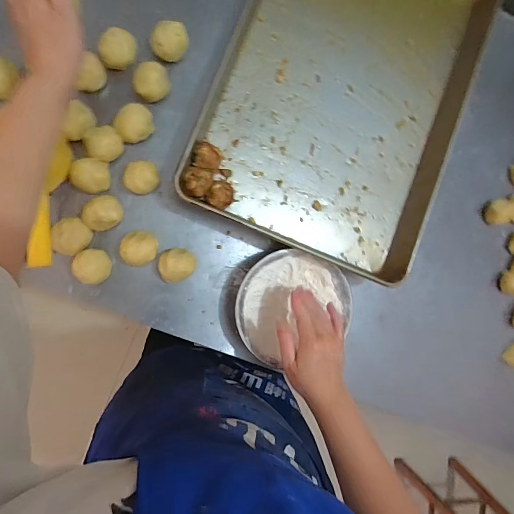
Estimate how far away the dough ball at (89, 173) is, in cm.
51.1
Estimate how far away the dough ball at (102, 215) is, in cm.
52.2
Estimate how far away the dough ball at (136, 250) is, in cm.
53.5
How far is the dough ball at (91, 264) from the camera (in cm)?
51.8
